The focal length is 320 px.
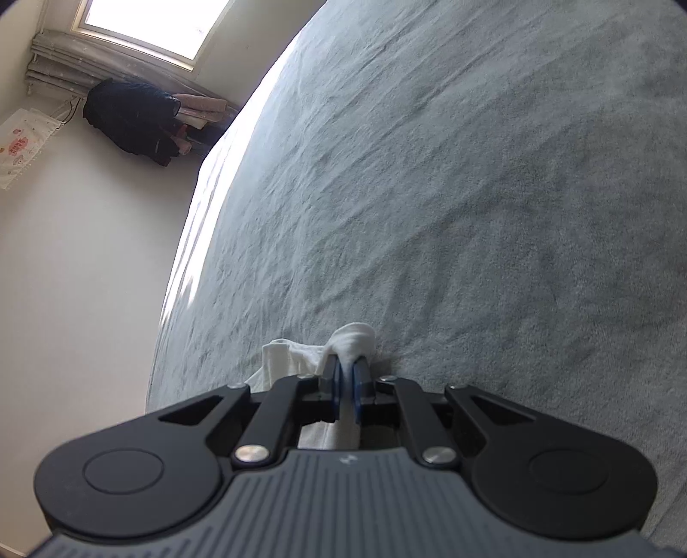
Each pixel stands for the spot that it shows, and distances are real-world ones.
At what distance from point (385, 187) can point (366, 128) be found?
94 mm

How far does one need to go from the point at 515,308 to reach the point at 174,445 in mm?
128

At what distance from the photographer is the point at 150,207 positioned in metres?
1.991

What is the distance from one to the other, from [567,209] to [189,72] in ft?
9.252

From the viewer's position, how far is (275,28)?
1.729 metres

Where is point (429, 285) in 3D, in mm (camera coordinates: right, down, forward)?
(44, 0, 165)

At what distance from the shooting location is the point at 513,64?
149mm

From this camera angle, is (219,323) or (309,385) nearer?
(309,385)

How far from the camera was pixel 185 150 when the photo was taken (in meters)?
2.155

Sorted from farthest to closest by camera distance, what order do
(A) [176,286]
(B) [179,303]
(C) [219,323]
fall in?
1. (A) [176,286]
2. (B) [179,303]
3. (C) [219,323]

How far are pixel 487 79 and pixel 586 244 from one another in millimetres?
138

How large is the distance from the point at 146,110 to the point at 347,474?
2602mm

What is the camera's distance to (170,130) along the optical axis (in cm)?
194.4

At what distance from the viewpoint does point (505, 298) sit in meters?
0.126

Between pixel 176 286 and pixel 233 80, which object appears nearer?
pixel 176 286

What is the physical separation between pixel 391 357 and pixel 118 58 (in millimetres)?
2948

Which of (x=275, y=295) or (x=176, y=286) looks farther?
(x=176, y=286)

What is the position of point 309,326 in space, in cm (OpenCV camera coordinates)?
(-2.7, 3.2, 24.2)

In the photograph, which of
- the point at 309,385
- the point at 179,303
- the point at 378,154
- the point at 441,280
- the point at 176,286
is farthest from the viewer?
the point at 176,286

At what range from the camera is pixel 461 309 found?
0.144m

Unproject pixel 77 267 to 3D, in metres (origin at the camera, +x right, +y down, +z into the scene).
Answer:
(-1.643, -0.108, 1.443)

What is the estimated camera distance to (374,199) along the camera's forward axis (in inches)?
8.99

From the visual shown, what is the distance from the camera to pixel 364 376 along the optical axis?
4.14 inches
